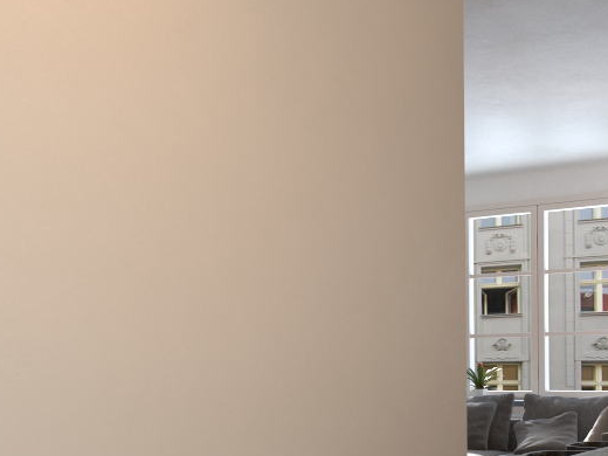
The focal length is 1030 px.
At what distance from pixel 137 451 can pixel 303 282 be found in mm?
595

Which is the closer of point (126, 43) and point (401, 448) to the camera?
point (126, 43)

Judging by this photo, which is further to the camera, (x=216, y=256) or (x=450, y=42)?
(x=450, y=42)

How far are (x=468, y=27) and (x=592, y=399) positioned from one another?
384 centimetres

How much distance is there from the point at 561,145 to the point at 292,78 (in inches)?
250

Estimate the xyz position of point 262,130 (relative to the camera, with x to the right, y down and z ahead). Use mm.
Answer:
(-81, -185, 2047)

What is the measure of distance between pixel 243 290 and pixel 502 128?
19.1ft

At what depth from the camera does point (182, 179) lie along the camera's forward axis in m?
1.83

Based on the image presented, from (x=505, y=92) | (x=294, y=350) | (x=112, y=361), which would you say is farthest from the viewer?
(x=505, y=92)

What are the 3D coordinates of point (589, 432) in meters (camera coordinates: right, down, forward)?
(2.05, 1.45, 7.35)

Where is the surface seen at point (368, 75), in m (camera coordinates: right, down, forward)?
(0.14, -0.34, 2.42)

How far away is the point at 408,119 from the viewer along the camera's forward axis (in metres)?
2.57

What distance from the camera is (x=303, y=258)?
213cm

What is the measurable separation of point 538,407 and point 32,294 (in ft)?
23.5

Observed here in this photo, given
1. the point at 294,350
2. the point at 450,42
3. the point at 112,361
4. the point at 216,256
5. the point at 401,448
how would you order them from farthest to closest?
the point at 450,42 → the point at 401,448 → the point at 294,350 → the point at 216,256 → the point at 112,361

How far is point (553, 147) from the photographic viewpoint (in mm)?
8266

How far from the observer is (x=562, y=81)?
6329mm

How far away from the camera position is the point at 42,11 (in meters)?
1.59

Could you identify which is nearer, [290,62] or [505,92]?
[290,62]

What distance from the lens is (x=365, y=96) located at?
2401 millimetres

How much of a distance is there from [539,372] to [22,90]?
7.85 metres

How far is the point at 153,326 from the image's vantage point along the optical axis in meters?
1.73

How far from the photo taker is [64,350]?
1.55 meters
